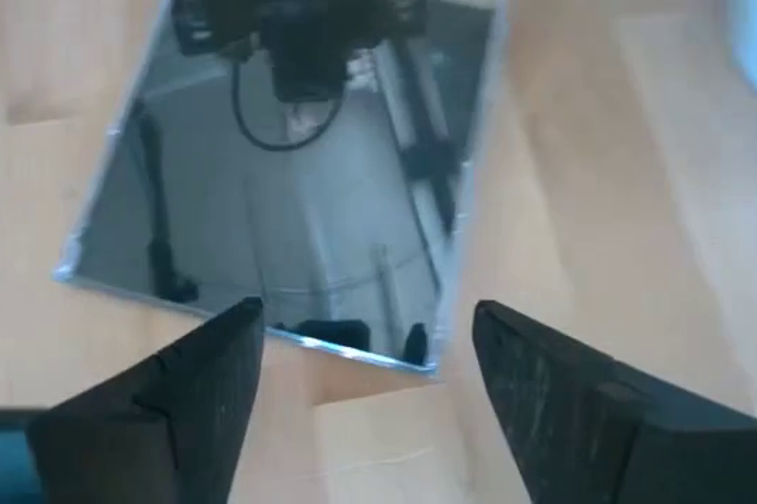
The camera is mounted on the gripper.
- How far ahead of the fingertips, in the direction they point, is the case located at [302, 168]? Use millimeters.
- 66mm.
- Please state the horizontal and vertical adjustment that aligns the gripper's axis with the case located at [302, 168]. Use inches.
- 0.8in left and 1.1in up.
